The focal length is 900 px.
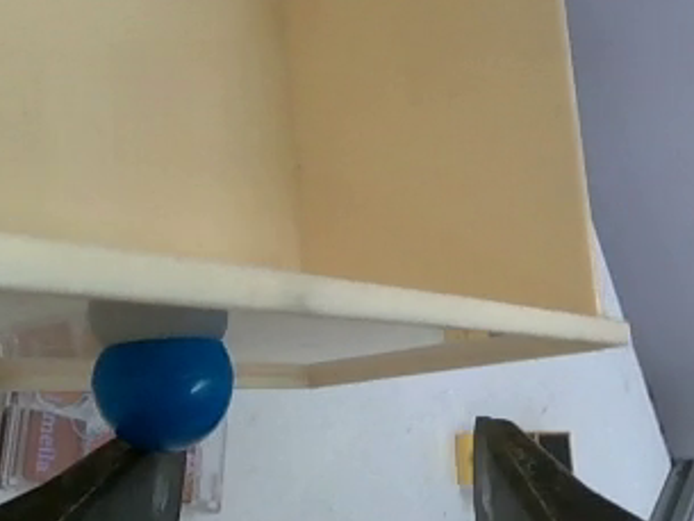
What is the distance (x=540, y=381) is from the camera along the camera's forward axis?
48.5 centimetres

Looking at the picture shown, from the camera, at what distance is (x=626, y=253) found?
0.656m

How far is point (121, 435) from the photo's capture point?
12.4cm

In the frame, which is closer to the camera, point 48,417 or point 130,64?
point 130,64

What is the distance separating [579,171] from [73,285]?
0.117 metres

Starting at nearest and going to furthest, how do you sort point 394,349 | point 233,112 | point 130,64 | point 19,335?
point 19,335
point 394,349
point 130,64
point 233,112

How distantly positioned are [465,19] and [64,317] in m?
0.125

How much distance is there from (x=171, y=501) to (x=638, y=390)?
0.512 m

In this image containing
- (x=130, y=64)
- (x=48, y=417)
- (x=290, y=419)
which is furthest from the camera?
(x=290, y=419)

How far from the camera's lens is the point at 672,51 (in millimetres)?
591

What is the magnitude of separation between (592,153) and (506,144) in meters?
0.489

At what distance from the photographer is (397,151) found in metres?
0.189

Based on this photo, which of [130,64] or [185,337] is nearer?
[185,337]

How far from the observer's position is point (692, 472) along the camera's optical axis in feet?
2.229

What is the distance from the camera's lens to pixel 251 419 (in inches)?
11.96

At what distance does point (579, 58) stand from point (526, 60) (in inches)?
18.57

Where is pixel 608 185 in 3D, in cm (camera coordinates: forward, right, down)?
(64.3, 18.7, -5.3)

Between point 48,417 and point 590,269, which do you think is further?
point 48,417

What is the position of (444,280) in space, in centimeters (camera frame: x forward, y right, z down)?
(17.8, 1.9, 0.4)

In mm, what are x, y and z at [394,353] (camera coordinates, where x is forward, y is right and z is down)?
(148, 8, 16)

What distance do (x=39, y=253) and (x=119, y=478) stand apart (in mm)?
52

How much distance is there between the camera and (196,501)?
10.74 inches

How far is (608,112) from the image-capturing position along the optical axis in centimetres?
62.3
